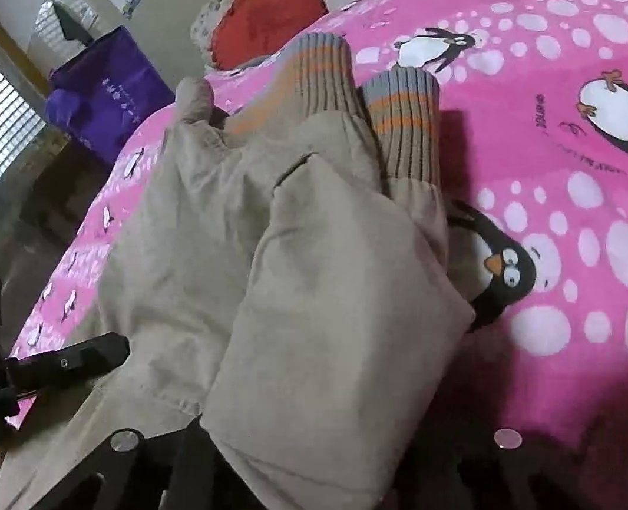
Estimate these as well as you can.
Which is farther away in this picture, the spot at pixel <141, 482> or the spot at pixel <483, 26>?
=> The spot at pixel <483, 26>
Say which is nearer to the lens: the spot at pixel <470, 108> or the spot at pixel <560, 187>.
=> The spot at pixel <560, 187>
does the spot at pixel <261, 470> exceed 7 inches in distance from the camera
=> No
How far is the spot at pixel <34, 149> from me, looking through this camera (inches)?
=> 78.9 inches
